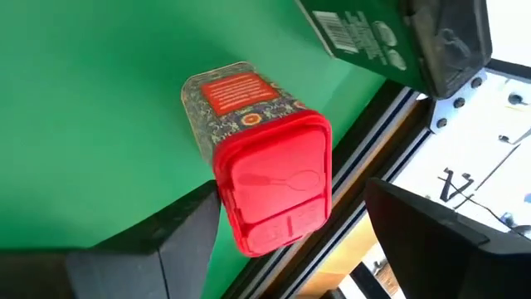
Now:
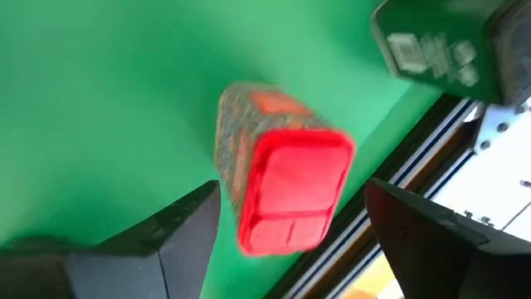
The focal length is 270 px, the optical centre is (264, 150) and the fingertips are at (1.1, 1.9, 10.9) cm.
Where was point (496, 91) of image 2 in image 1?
[427, 81]
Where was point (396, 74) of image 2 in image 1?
[332, 53]
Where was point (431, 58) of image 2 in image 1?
[359, 38]
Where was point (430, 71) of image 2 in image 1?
[363, 50]
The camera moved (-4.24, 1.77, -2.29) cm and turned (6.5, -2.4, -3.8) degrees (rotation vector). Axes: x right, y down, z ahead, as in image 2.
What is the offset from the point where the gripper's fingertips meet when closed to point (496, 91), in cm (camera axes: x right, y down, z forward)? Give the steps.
In image 1: (427, 81)
Lens distortion: small
Corrected for the turn = (427, 81) rotated by (-6.5, 2.4, 3.8) degrees = (443, 123)
Disparity in x = 443 - 496 = -53 px
Pixels from centre = 443 - 264 = 179 px
Depth = (focal length × move right - pixels from centre × move ahead) / disparity = (270 × (-4.24) - 179 × (-2.29)) / (-53) = (-1144.8 - (-409.91)) / (-53) = -734.89 / (-53) = 13.9 cm
Right of the camera = (x - centre x) × depth / focal length = (496 - 264) × 13.9 / 270 = 11.9 cm
Down from the camera = (y - centre y) × depth / focal length = (91 - 150) × 13.9 / 270 = -3.0 cm
From the fingertips = (right, down, depth) - fingertips = (11.9, -3.0, 13.9) - (1.1, 1.9, 10.9) = (10.8, -4.9, 3.0) cm
Between the fingers? no
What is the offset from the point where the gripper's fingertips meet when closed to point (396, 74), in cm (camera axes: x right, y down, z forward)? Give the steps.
In image 1: (332, 53)
Lens distortion: small
Corrected for the turn = (332, 53) rotated by (-6.5, 2.4, 3.8) degrees = (347, 90)
Disparity in x = 347 - 396 = -49 px
Pixels from centre = 347 - 264 = 83 px
Depth = (focal length × move right - pixels from centre × move ahead) / disparity = (270 × (-4.24) - 83 × (-2.29)) / (-49) = (-1144.8 - (-190.07)) / (-49) = -954.73 / (-49) = 19.5 cm
Right of the camera = (x - centre x) × depth / focal length = (396 - 264) × 19.5 / 270 = 9.5 cm
Down from the camera = (y - centre y) × depth / focal length = (74 - 150) × 19.5 / 270 = -5.5 cm
From the fingertips = (right, down, depth) - fingertips = (9.5, -5.5, 19.5) - (1.1, 1.9, 10.9) = (8.4, -7.4, 8.6) cm
Between the fingers? no
